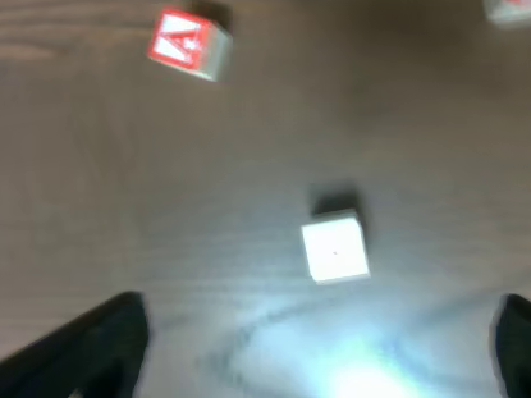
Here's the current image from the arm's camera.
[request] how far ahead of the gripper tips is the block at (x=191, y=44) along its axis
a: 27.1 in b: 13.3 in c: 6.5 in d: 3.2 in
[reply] c
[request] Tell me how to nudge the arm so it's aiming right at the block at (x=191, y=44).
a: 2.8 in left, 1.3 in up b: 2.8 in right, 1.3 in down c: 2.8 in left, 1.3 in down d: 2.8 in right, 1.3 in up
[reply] a
